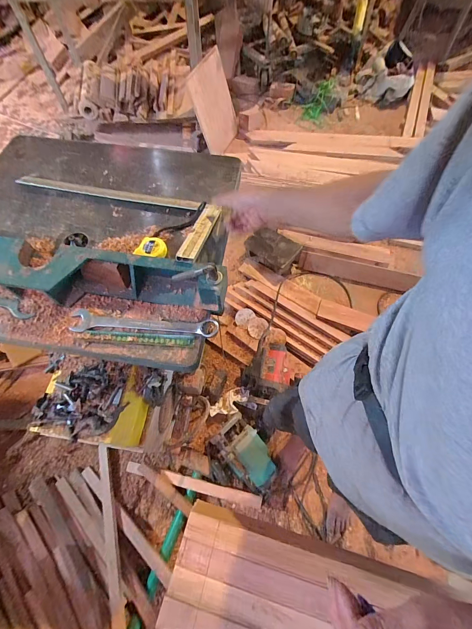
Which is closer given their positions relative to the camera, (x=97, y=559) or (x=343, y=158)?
(x=97, y=559)

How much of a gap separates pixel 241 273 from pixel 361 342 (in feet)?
3.76

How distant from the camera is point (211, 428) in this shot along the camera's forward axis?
1225 mm

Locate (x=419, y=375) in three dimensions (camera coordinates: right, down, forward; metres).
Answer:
(0.165, 0.054, 0.259)

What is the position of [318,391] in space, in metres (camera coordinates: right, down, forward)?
(0.130, 0.119, 0.451)

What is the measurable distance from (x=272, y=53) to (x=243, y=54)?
0.22 metres

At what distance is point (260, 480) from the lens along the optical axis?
1.04m

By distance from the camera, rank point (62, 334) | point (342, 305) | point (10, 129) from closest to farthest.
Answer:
point (62, 334) → point (342, 305) → point (10, 129)

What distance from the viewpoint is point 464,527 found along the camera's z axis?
10.01 inches

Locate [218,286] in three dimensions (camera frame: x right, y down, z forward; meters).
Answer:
(-0.031, -0.050, 0.494)

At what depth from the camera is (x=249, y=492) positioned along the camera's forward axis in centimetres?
105.6

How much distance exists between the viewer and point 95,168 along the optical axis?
2.342 ft

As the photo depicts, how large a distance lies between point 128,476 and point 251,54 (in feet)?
9.44

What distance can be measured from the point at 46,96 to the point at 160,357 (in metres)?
2.58

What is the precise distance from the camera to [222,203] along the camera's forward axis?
1.868 feet

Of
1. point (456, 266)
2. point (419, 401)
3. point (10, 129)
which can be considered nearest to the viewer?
point (456, 266)

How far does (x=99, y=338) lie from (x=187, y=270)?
0.21 metres

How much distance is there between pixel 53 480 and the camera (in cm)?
111.9

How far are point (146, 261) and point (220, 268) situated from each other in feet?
0.44

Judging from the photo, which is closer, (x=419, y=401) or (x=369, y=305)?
(x=419, y=401)

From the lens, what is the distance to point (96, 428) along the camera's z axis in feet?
2.25

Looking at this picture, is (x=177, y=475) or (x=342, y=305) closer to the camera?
(x=177, y=475)

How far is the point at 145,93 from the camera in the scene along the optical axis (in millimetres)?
1698
